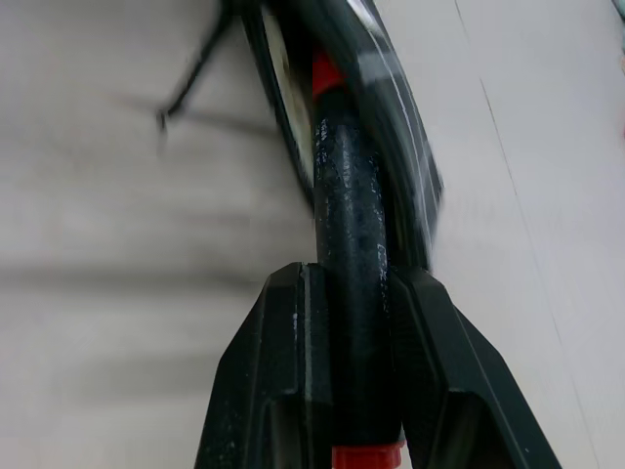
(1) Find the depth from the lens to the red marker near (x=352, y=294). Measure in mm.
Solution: roughly 83 millimeters
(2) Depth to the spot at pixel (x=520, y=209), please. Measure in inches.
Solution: roughly 10.4 inches
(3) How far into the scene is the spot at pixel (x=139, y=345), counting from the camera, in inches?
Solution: roughly 4.9 inches
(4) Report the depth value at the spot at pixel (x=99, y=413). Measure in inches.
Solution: roughly 4.5 inches
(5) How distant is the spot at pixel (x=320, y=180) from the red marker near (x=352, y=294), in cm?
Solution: roughly 3.1 centimeters
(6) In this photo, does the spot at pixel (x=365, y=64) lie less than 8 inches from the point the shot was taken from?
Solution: yes
